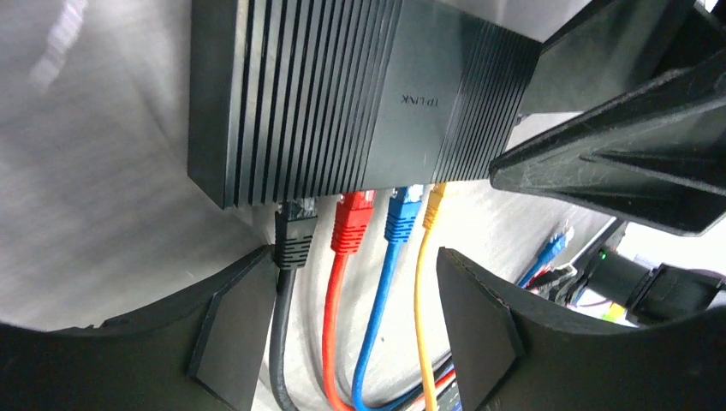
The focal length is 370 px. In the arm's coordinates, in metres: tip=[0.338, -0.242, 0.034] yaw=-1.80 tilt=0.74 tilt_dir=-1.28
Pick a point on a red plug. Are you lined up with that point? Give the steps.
Red plug: at (354, 211)
Going straight down, the gripper lands at: (347, 245)
Gap right in the image ≈ 0.002 m
Gap up in the image ≈ 0.016 m
Image right, in the arm's axes = (cos(yaw), sin(yaw)) = (cos(-1.80), sin(-1.80)) = (-0.227, -0.974)
Image up, in the arm's axes = (-sin(yaw), cos(yaw)) = (0.974, -0.227)
Move = gap right × image right + gap up × image up = 0.002 × (-0.227, -0.974) + 0.016 × (0.974, -0.227) = (0.015, -0.006) m
New position = tip + move = (0.338, -0.242) + (0.015, -0.006) = (0.353, -0.248) m
Length of the move = √(0.015² + (-0.006)²) = 0.016 m
Lined up (within 0.02 m)? 0.016 < 0.02, so yes
